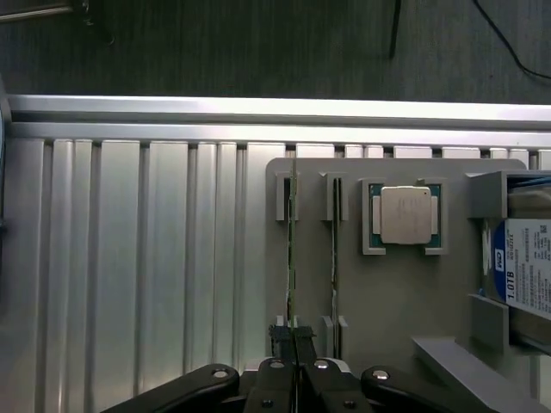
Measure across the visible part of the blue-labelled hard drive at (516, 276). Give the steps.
Actual size ≈ 10.9 cm
Endpoints: (516, 177), (516, 339)
Size in pixels = 339 - 177 = 162 px
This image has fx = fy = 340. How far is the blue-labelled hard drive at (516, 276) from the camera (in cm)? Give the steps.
Depth = focal length · actual size / size in pixels = 340 · 10.9 / 162 = 22.9 cm
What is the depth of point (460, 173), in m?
0.27
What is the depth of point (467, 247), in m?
0.27
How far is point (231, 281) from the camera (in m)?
0.27
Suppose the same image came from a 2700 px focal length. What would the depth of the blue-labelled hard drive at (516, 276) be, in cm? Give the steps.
Depth = focal length · actual size / size in pixels = 2700 · 10.9 / 162 = 181.7 cm
